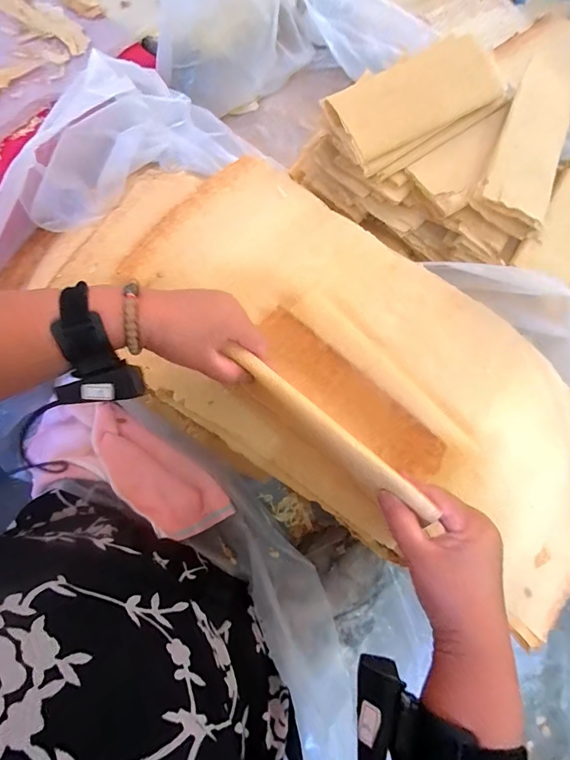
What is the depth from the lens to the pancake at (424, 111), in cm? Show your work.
Opposite edges: (338, 137), (491, 58)
Actual span across the view ~ 24.0 cm
Apparent span = sqrt((491 - 338)**2 + (137 - 58)**2) = 172 px
Focal length ~ 370 px
Distance from the camera = focal length * actual span / apparent span = 370 * 24.0 / 172 = 51.6 cm
